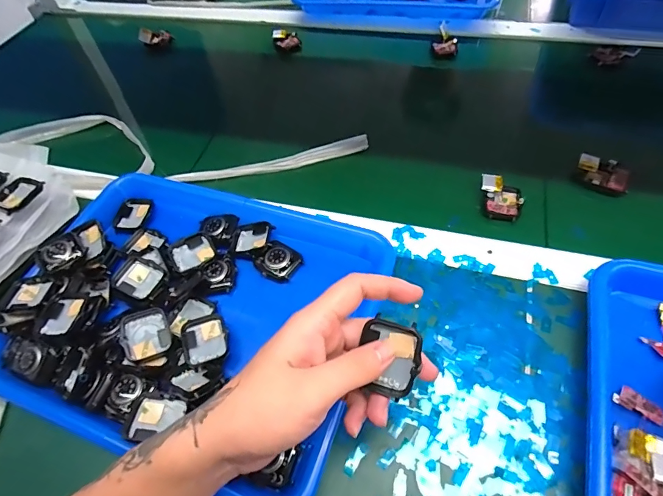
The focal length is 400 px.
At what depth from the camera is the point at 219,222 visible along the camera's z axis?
1.377 ft

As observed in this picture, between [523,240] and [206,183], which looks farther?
[206,183]

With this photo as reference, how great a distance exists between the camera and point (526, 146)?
773mm

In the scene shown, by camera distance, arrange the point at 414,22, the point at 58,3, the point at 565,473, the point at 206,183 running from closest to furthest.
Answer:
the point at 565,473, the point at 206,183, the point at 414,22, the point at 58,3

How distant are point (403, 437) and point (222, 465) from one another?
14.8 centimetres

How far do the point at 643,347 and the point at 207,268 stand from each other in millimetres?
381

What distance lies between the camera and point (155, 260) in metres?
0.40

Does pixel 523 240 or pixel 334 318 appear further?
pixel 523 240

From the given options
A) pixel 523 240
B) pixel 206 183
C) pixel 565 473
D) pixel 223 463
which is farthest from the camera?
pixel 206 183

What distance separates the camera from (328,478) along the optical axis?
30.0cm

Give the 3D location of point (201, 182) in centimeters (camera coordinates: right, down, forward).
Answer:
(-15.9, -8.1, 49.3)

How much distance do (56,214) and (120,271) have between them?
4.90 inches

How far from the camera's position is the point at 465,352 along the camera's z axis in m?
0.34

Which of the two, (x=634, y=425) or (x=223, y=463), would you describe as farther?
(x=634, y=425)

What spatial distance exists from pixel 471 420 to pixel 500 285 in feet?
0.42

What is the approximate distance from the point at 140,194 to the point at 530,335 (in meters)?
0.43

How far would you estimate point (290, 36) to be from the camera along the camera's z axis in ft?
2.11

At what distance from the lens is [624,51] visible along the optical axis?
0.54 metres

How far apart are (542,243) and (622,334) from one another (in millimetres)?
106

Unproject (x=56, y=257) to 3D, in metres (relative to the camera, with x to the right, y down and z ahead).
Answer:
(-0.266, 0.010, 0.390)

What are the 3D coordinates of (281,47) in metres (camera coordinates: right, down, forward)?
(-0.081, -0.321, 0.646)

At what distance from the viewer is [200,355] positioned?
343 millimetres

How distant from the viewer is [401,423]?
316mm
